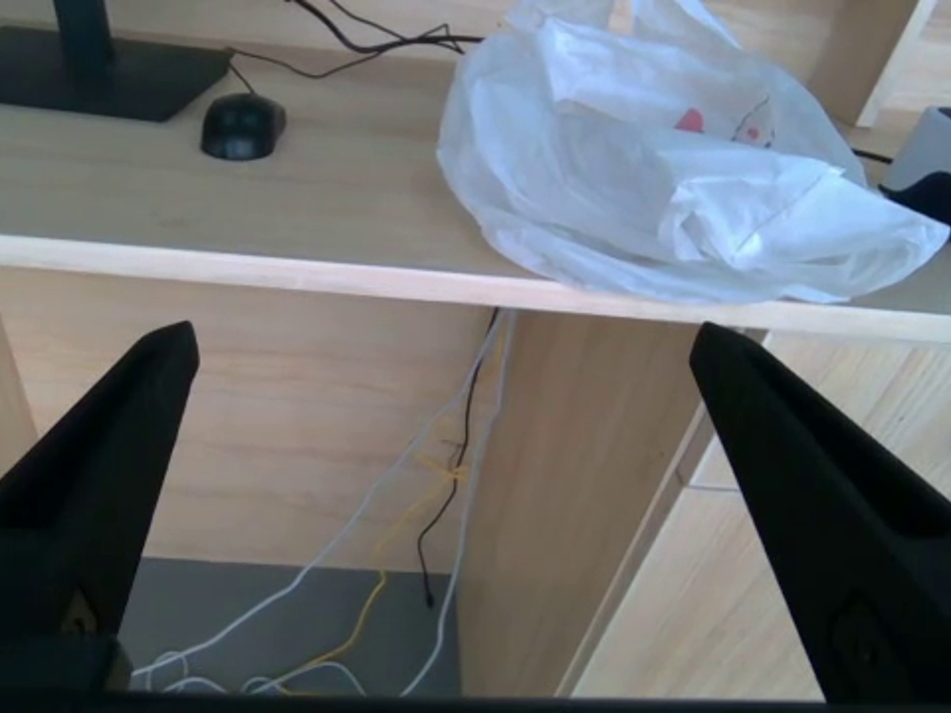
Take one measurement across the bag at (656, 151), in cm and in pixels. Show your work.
True size ≈ 23.2 cm
Edges: (438, 151), (848, 151)
Size in the image = 848 - 438 = 410 px
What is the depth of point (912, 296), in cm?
35.6
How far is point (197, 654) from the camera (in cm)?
107.8
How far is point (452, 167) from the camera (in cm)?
37.4
